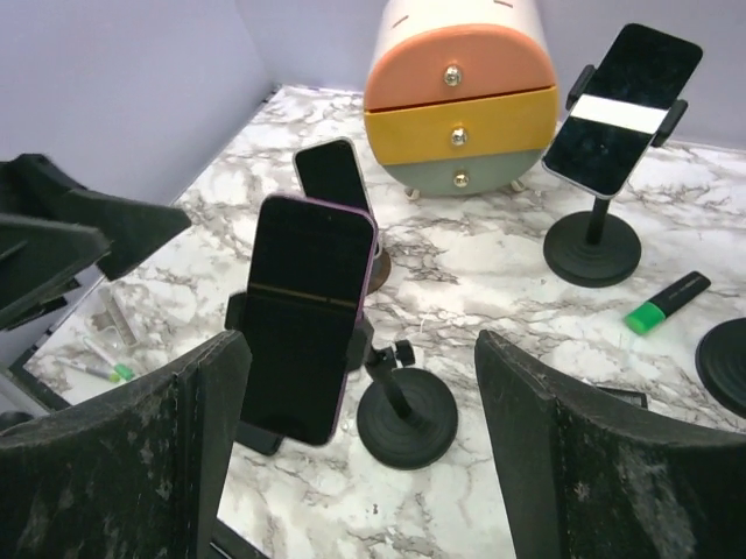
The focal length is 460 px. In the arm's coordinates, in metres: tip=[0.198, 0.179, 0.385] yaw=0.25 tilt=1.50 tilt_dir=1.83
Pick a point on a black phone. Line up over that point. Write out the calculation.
Black phone: pixel (604, 136)
Going straight down, the gripper lands at: (456, 520)
Offset right in the image ≈ 0.173 m
Offset up in the image ≈ 0.252 m
Image right, in the arm's axes = (cos(yaw), sin(yaw)) = (cos(0.25), sin(0.25)) = (0.969, 0.247)
Image up, in the arm's axes = (-sin(yaw), cos(yaw)) = (-0.247, 0.969)
Move = offset right × image right + offset up × image up = 0.173 × (0.969, 0.247) + 0.252 × (-0.247, 0.969) = (0.105, 0.287) m
Target = tip + move = (0.198, 0.179) + (0.105, 0.287) = (0.303, 0.466) m
Length of the move = √(0.105² + 0.287²) = 0.306 m
Lined up already (within 0.02 m)? 0.306 ≥ 0.02, so no
